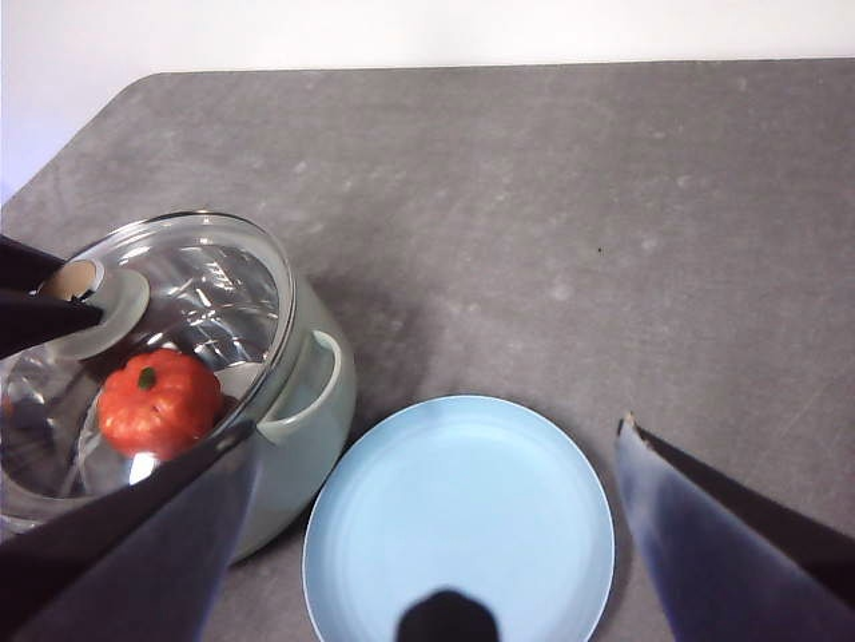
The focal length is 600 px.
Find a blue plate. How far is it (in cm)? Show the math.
Position in the image: (468, 495)
Opposite edges: (310, 518), (611, 518)
Span in pixels = 611 - 310 = 301 px
Actual span ≈ 19.7 cm
Distance = focal length * actual span / span in pixels = 600 * 19.7 / 301 = 39.3 cm
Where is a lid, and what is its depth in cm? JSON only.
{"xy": [197, 284], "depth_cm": 47.3}
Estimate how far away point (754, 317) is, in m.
0.450
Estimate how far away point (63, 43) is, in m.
0.950
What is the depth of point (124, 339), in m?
0.360
